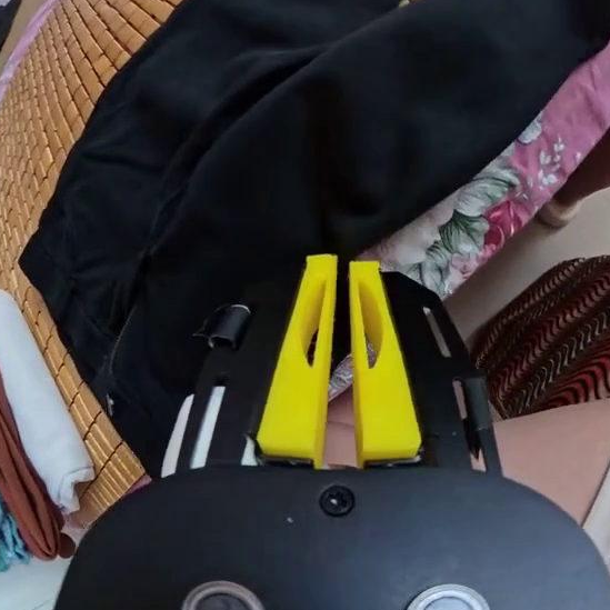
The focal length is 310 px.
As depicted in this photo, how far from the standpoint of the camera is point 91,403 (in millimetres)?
375

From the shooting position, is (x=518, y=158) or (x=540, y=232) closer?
(x=518, y=158)

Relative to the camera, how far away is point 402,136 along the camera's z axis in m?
0.177

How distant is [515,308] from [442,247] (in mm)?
633

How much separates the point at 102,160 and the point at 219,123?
0.188 m

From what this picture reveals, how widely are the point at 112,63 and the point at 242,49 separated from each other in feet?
0.851

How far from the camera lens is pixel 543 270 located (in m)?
0.714

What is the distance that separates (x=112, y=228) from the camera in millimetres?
305

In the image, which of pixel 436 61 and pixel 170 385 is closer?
pixel 436 61

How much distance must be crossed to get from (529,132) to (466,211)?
0.093m

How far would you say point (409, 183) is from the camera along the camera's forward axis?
18.5 centimetres

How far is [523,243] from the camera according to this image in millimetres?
733

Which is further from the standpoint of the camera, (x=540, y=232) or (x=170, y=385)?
(x=540, y=232)

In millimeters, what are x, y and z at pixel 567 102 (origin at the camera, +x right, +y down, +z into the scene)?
(229, -172, 169)

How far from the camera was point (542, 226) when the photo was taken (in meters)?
0.703

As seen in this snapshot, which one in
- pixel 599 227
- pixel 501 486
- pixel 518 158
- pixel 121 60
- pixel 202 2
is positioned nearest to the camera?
pixel 501 486

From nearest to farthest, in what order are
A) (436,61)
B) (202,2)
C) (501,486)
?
1. (501,486)
2. (436,61)
3. (202,2)

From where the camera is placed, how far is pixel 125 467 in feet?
1.207

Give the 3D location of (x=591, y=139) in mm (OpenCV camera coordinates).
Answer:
(276, -152, 186)

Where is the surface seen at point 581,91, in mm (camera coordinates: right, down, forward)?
(246, -185, 160)

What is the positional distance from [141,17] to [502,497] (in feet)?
1.944

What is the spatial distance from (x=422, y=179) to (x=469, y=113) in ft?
0.201

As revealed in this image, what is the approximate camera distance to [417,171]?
18.2 centimetres
